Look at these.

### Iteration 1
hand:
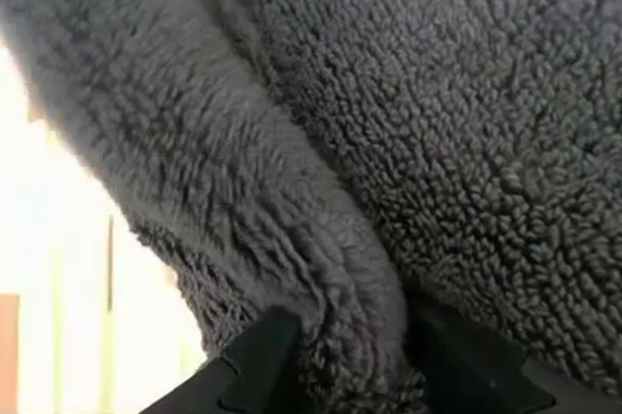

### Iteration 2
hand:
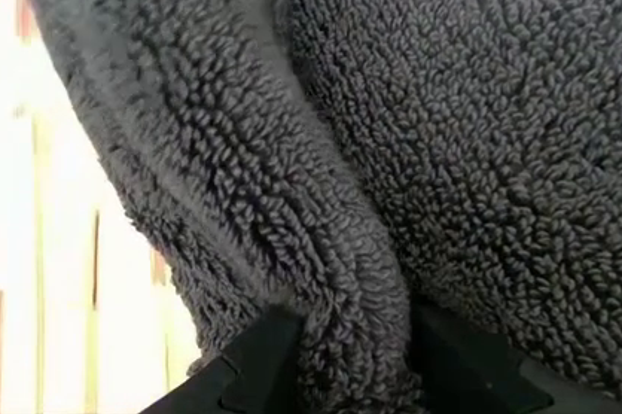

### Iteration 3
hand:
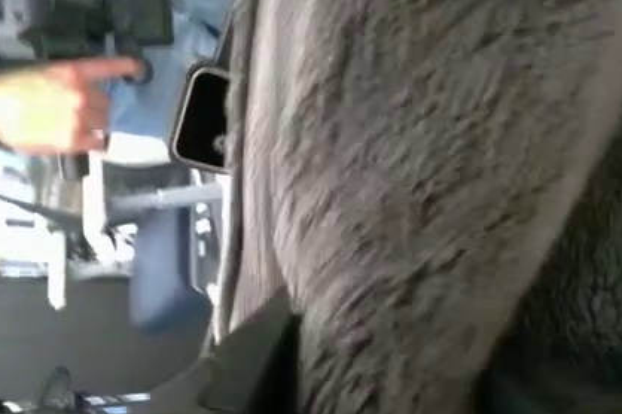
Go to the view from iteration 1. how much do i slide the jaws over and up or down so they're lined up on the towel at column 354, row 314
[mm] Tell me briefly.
3mm left and 10mm up, then it's aligned.
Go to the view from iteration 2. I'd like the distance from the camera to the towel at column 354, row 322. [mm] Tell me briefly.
90mm from the camera.
